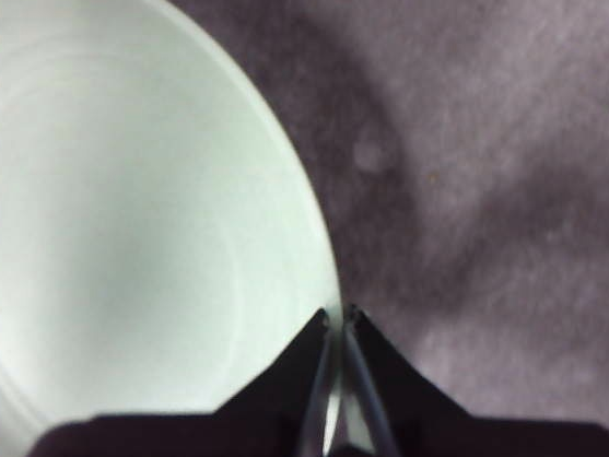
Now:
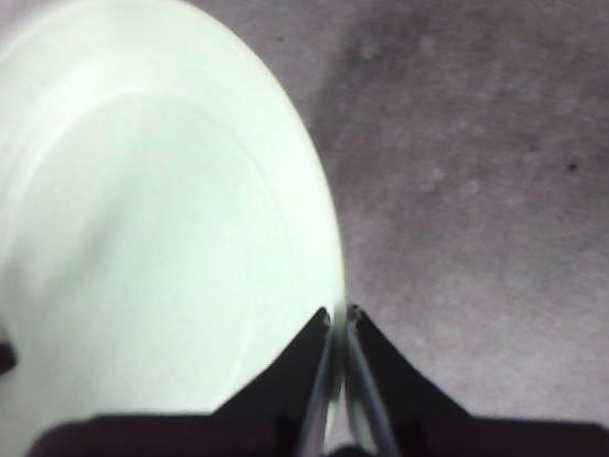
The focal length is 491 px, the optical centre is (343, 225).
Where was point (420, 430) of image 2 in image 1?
on the gripper
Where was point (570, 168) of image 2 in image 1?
out of view
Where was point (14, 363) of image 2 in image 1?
out of view
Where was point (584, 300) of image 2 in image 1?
out of view
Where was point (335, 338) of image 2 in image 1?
on the gripper
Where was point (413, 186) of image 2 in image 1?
out of view
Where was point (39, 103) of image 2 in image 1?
out of view
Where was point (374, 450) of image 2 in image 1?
on the gripper
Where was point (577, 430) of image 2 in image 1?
on the gripper
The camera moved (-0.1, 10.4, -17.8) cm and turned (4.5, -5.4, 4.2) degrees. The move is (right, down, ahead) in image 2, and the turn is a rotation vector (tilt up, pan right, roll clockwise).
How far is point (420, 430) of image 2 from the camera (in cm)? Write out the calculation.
In image 1: it moves with the camera, so can't triangulate
Depth ~ 6.2 cm
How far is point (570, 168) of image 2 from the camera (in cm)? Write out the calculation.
In image 1: out of view, so can't triangulate
Depth ~ 27.6 cm
